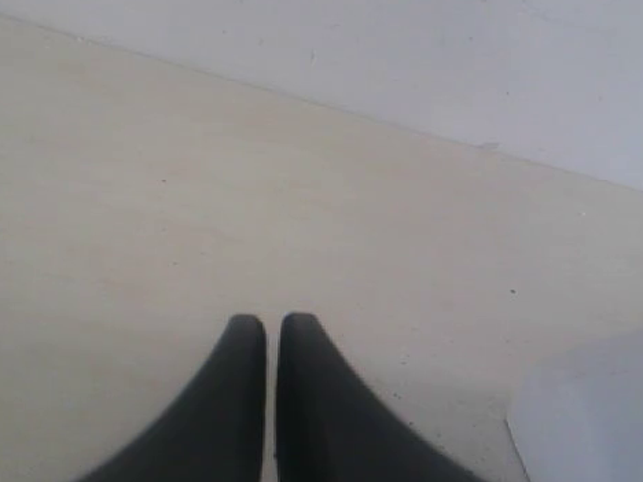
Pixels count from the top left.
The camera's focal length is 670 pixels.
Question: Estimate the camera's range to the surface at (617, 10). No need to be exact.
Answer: 0.67 m.

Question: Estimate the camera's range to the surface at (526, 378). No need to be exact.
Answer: 0.45 m.

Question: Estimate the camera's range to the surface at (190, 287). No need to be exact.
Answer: 0.41 m.

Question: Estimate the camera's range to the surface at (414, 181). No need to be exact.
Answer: 0.63 m.

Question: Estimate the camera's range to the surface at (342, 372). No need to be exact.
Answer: 0.09 m.

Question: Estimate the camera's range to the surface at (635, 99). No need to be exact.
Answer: 0.74 m.

